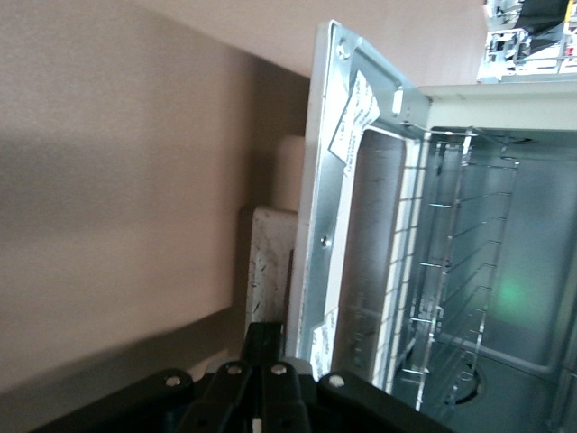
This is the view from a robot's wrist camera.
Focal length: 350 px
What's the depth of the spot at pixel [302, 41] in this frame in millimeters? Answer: 191 mm
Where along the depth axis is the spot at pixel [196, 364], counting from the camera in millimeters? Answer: 168 mm
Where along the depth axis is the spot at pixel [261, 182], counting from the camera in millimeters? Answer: 183 mm
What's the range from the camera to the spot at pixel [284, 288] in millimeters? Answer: 155 mm
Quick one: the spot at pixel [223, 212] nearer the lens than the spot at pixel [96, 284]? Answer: No
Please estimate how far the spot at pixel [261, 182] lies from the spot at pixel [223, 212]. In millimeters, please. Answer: 29 mm
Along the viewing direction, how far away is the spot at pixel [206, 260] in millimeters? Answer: 161 mm
